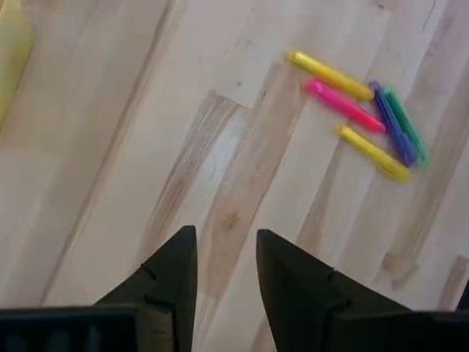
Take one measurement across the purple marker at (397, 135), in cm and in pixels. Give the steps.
Physical size: about 8.6 cm
Opposite edges: (371, 82), (412, 164)
Size in pixels = sqrt((412 - 371)^2 + (164 - 82)^2) = 92 px
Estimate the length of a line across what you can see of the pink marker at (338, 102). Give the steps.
Physical size: about 8.5 cm
Opposite edges: (308, 82), (384, 132)
Size in pixels = sqrt((384 - 308)^2 + (132 - 82)^2) = 91 px
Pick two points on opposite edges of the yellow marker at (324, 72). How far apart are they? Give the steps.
Physical size: about 8.8 cm
Opposite edges: (287, 54), (373, 97)
Size in pixels = sqrt((373 - 287)^2 + (97 - 54)^2) = 96 px
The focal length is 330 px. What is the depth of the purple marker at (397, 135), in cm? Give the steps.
Depth = focal length * physical size / size in pixels = 330 * 8.6 / 92 = 30.8 cm
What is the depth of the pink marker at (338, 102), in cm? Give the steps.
Depth = focal length * physical size / size in pixels = 330 * 8.5 / 91 = 30.8 cm
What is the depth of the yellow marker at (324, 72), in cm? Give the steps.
Depth = focal length * physical size / size in pixels = 330 * 8.8 / 96 = 30.3 cm
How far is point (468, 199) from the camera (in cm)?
32.2
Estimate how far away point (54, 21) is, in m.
0.264
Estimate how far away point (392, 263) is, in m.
0.315
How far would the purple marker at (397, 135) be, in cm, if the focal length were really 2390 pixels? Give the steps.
Depth = focal length * physical size / size in pixels = 2390 * 8.6 / 92 = 223.4 cm
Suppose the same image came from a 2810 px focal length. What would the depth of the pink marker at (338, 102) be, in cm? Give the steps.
Depth = focal length * physical size / size in pixels = 2810 * 8.5 / 91 = 262.5 cm
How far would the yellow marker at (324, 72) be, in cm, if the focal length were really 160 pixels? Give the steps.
Depth = focal length * physical size / size in pixels = 160 * 8.8 / 96 = 14.7 cm
